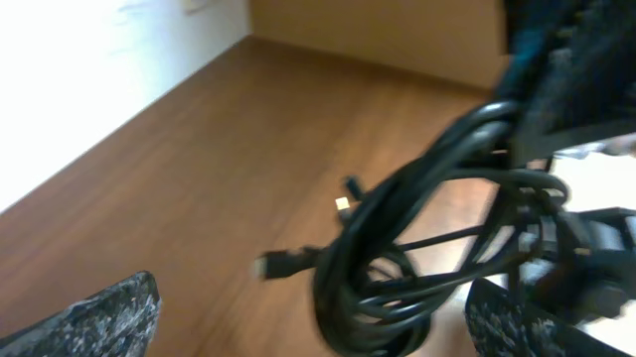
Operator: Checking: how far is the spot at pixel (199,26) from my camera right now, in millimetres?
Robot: approx. 760 mm
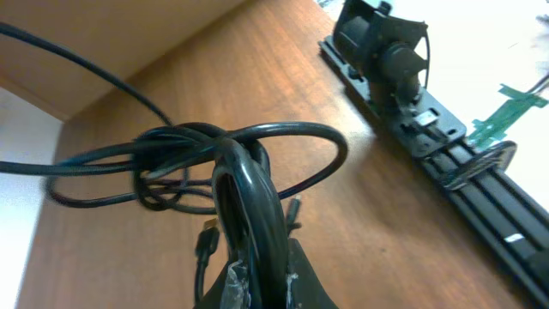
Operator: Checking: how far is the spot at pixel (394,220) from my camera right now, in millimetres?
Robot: approx. 331 mm
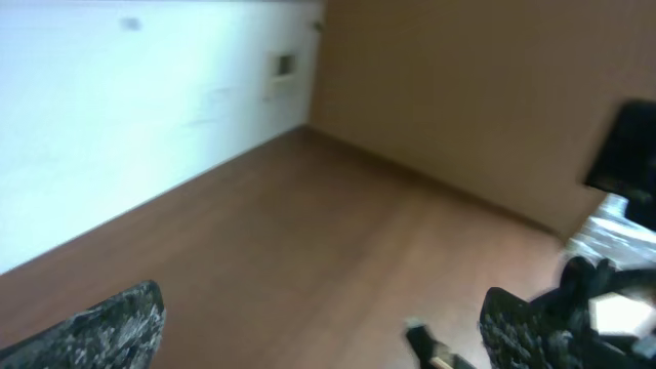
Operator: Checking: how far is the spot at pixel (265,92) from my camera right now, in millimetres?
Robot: approx. 867 mm
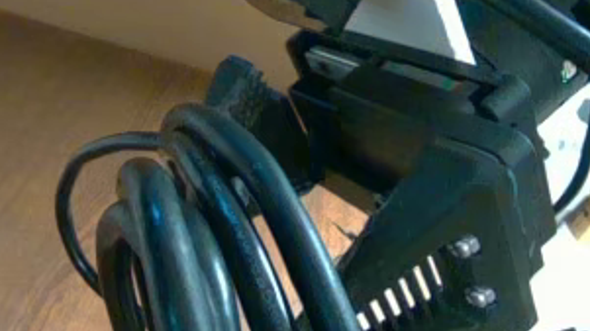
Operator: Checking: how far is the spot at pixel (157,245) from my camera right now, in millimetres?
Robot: approx. 83 mm
